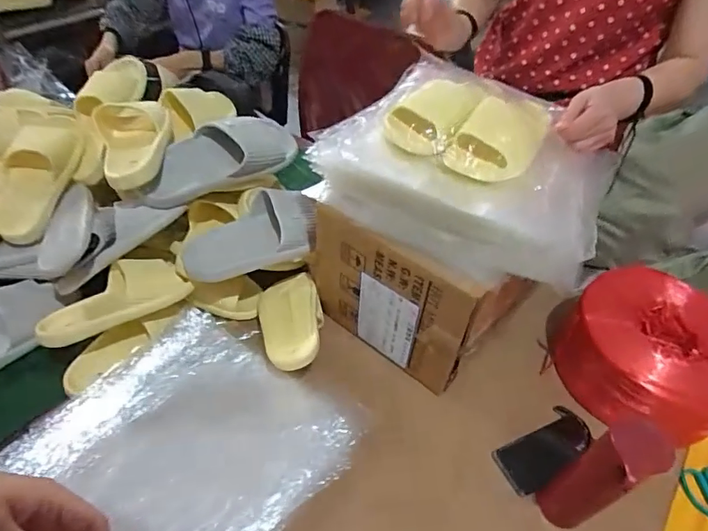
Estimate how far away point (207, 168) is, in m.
0.758
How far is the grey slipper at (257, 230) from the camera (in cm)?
80.8
